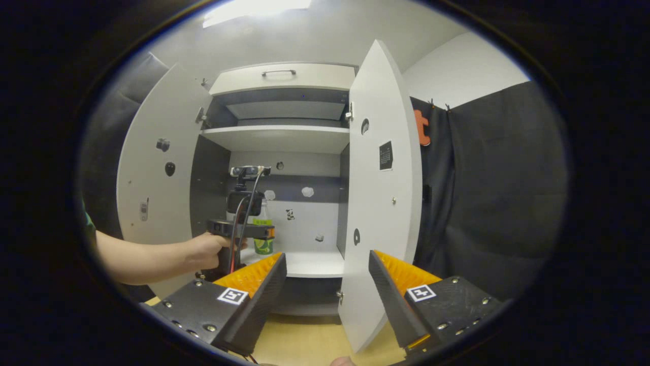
[INFO] the point at <187, 181> distance to camera: 35 centimetres
[INFO] measured distance the point at <202, 158> to the point at <397, 124>: 56 centimetres
[INFO] measured distance the point at <268, 142> to the point at <370, 170>: 41 centimetres
[INFO] range to the point at <268, 142>: 54 centimetres
[INFO] more distant: the point at <370, 170> or the point at <202, 158>: the point at <202, 158>
[INFO] point-to-point distance the point at <448, 127>–the point at <369, 147>: 111 centimetres
